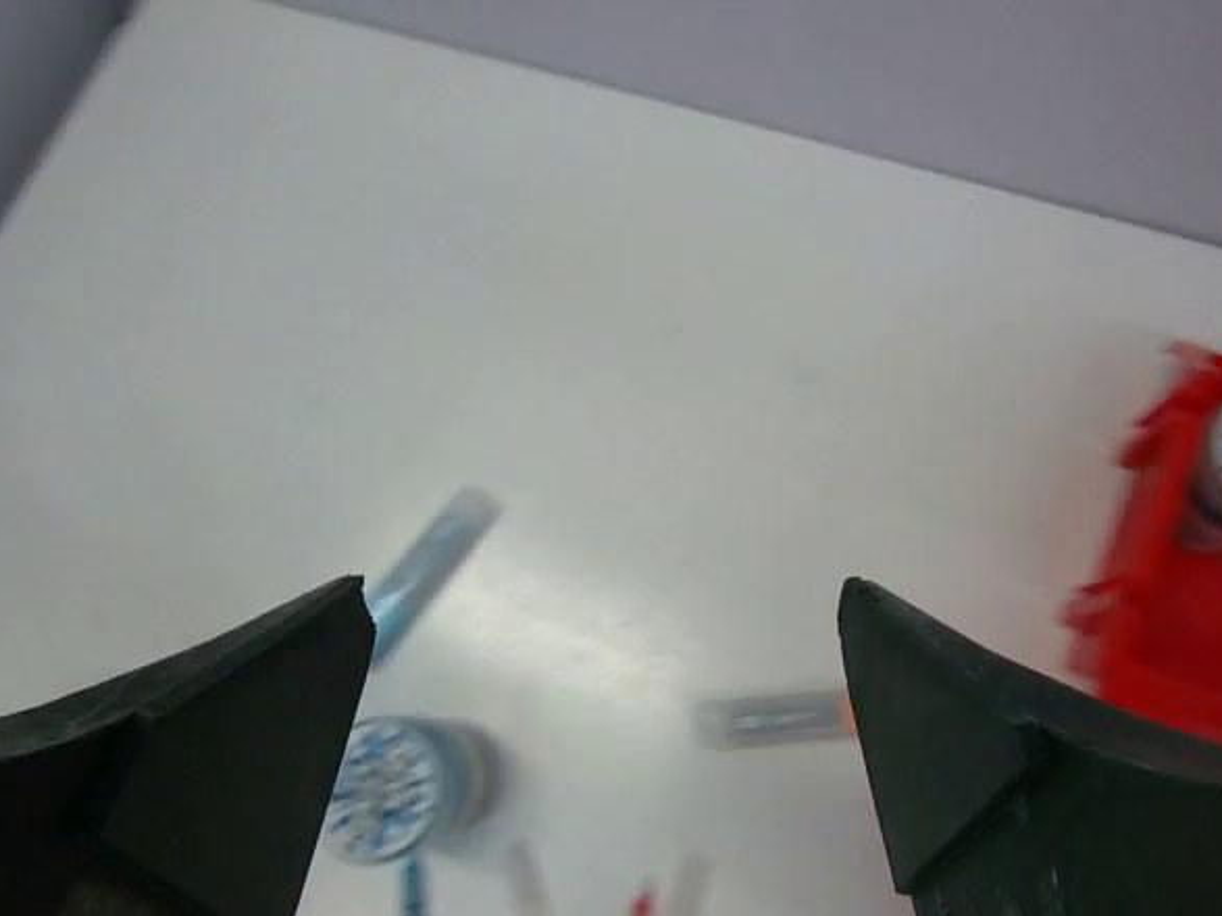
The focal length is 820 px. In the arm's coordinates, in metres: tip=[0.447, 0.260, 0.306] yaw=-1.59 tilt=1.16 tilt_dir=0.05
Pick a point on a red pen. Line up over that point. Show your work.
Red pen: at (642, 910)
Where the gripper would land: (718, 684)
Offset right in the picture ≈ -0.040 m
Offset up in the picture ≈ -0.109 m
Picture right, in the arm's axes = (cos(yaw), sin(yaw)) = (cos(-1.59), sin(-1.59)) = (-0.019, -1.000)
Picture up, in the arm's axes = (-sin(yaw), cos(yaw)) = (1.000, -0.019)
Move = offset right * picture right + offset up * picture up = -0.040 * (-0.019, -1.000) + (-0.109) * (1.000, -0.019) = (-0.108, 0.042) m
Goal = tip + move = (0.447, 0.260) + (-0.108, 0.042) = (0.339, 0.302) m
Length of the move = sqrt((-0.108)^2 + 0.042^2) = 0.116 m
Lined up before moving (within 0.02 m)? 0.116 >= 0.02, so no
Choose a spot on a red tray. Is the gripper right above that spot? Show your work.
Red tray: at (1179, 625)
Where the gripper would land: (718, 684)
Offset right in the picture ≈ 0.225 m
Offset up in the picture ≈ 0.025 m
Picture right, in the arm's axes = (cos(yaw), sin(yaw)) = (cos(-1.59), sin(-1.59)) = (-0.019, -1.000)
Picture up, in the arm's axes = (-sin(yaw), cos(yaw)) = (1.000, -0.019)
Move = offset right * picture right + offset up * picture up = 0.225 * (-0.019, -1.000) + 0.025 * (1.000, -0.019) = (0.021, -0.225) m
Goal = tip + move = (0.447, 0.260) + (0.021, -0.225) = (0.468, 0.035) m
Length of the move = sqrt(0.021^2 + (-0.225)^2) = 0.226 m
Lined up (within 0.02 m)? 0.226 >= 0.02, so no
